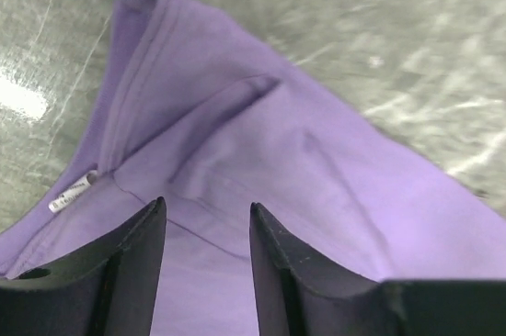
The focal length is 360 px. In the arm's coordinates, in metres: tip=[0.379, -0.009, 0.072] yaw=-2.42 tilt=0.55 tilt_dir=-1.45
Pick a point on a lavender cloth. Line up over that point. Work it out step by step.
Lavender cloth: at (207, 122)
Spot straight below the gripper: (179, 160)
Error right in the picture ~ 0.017 m
Error up in the picture ~ 0.019 m
Picture right, in the arm's axes = (cos(yaw), sin(yaw)) = (cos(-2.42), sin(-2.42)) = (-0.751, -0.661)
Picture up, in the arm's axes = (-sin(yaw), cos(yaw)) = (0.661, -0.751)
Move = error right * picture right + error up * picture up = 0.017 * (-0.751, -0.661) + 0.019 * (0.661, -0.751) = (0.000, -0.026) m
Goal = tip + move = (0.379, -0.009) + (0.000, -0.026) = (0.379, -0.035) m
Length of the move = sqrt(0.000**2 + (-0.026)**2) = 0.026 m
Lined up before moving (within 0.02 m)? 0.026 >= 0.02, so no
